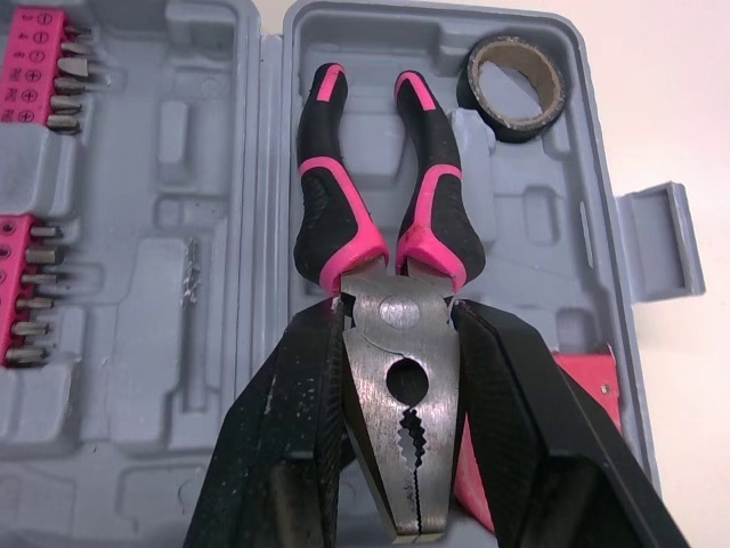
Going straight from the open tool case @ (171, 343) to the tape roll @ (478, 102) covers 14 centimetres.
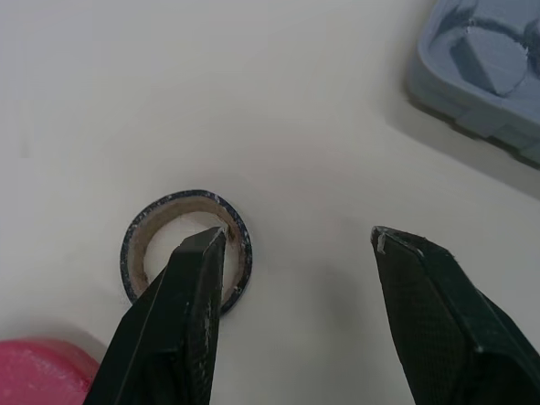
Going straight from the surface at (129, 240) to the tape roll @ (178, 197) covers 2 centimetres.
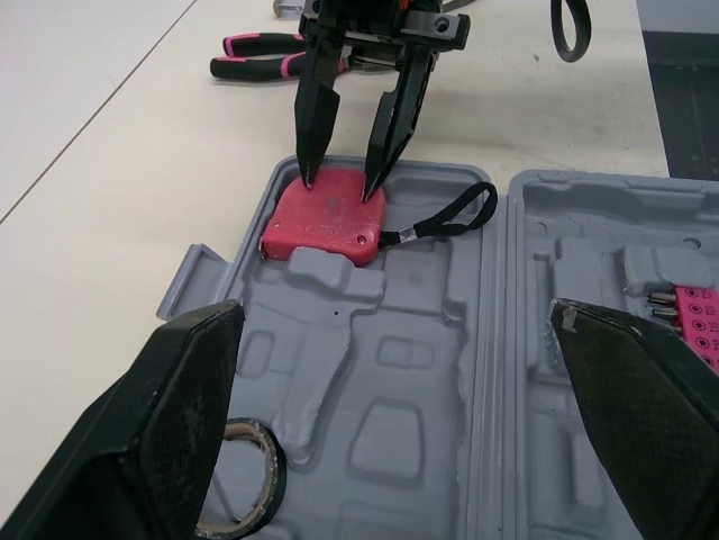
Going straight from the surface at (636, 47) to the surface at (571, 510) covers 31 centimetres.
